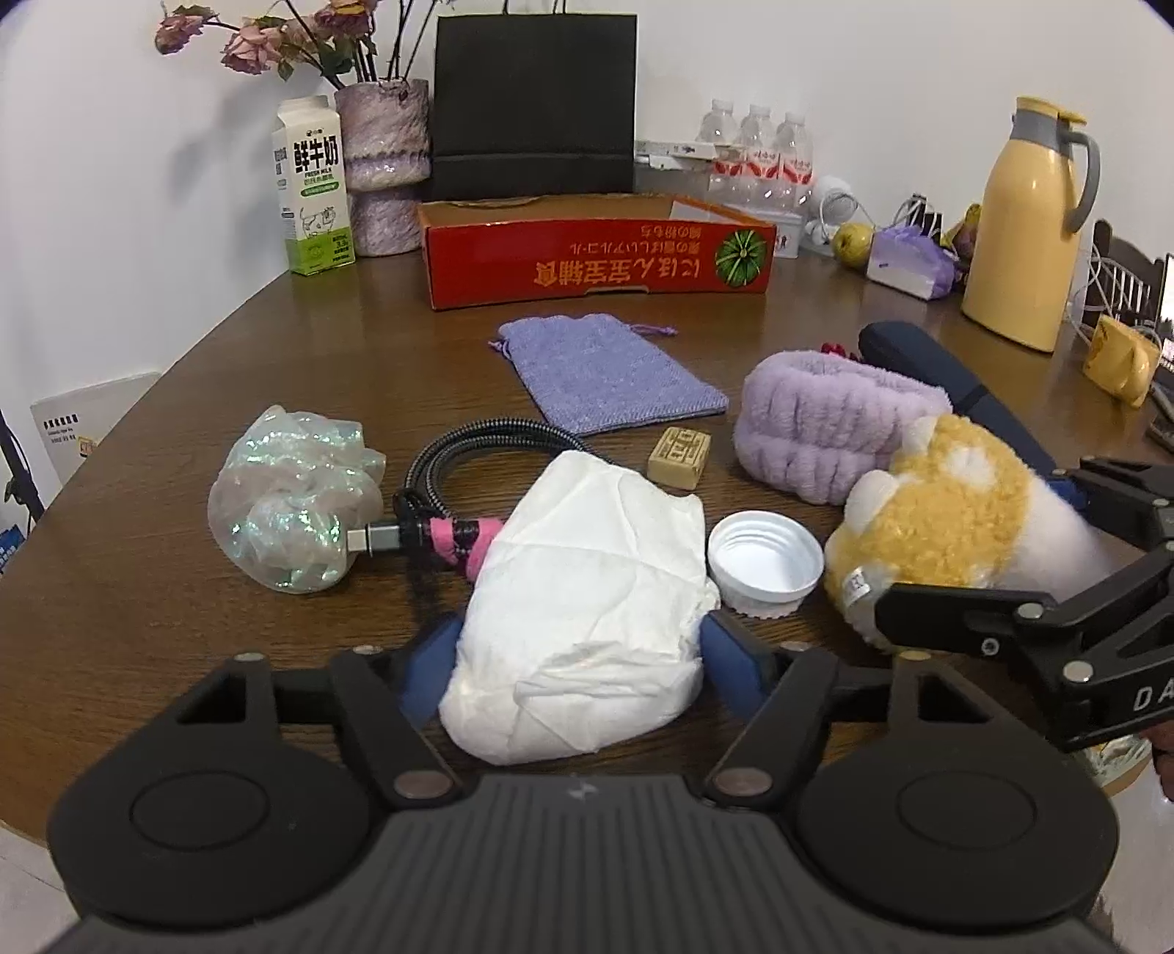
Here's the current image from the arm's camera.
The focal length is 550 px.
The milk carton appears at a camera distance of 0.487 m.
Along the camera's viewing axis, the white tissue is 0.128 m out.
To fit around the white tissue, the fingers should spread 0.062 m.
